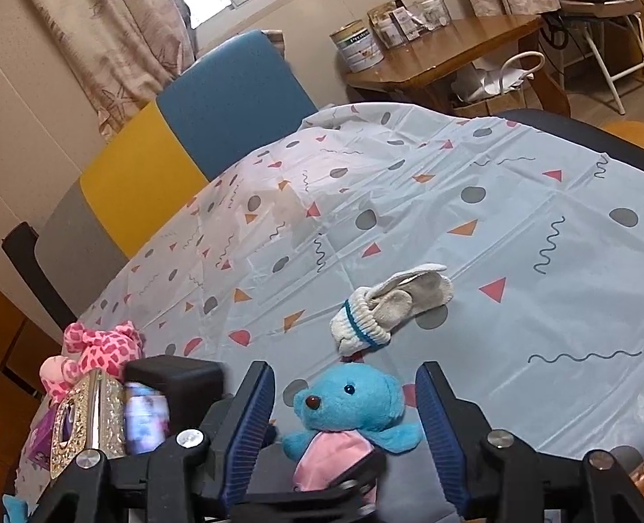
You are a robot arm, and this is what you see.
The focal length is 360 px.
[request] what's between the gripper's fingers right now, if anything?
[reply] a blue plush toy with a pink front is between the fingers, though they look open around it.
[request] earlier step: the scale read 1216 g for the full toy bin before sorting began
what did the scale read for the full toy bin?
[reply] 1216 g
[request] What's the distance to the surface at (163, 138) from the camera position in centimeters? Answer in a sentence.
[reply] I'd estimate 95.0 cm.
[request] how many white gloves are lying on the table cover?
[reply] just one
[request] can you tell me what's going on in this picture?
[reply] a black gripper is reaching over a table with a patterned plastic cover, with a few soft toys, a glove and other small items on it and a chair and a wooden table behind.
[request] Distance of the gold box near (89, 423) from the lens in centimeters? Tell me briefly.
[reply] Around 31.9 cm.
